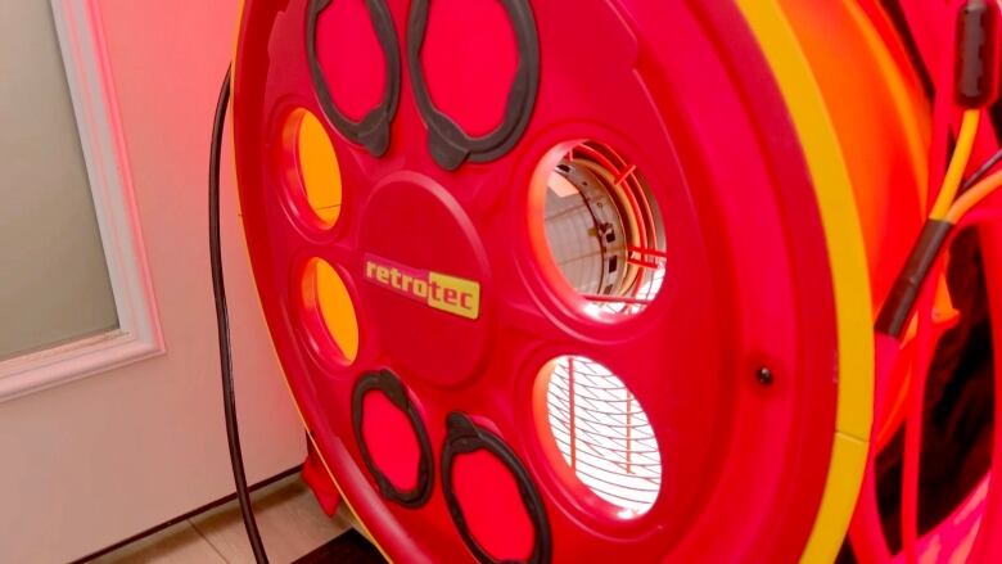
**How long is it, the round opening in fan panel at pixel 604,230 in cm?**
10.9 cm

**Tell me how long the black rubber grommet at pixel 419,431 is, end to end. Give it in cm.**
8.9 cm

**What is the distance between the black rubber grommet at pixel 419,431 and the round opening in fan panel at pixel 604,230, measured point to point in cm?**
16.7 cm

